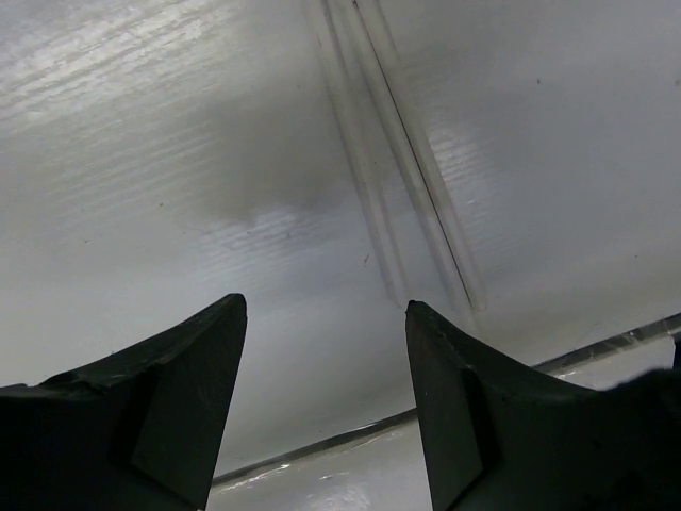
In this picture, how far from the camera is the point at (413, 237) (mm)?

188

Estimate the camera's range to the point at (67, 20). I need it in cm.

13.1

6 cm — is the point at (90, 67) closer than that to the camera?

no

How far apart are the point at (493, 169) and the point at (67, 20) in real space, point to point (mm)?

162

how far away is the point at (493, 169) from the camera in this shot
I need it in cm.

17.6

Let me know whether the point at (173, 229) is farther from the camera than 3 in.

yes

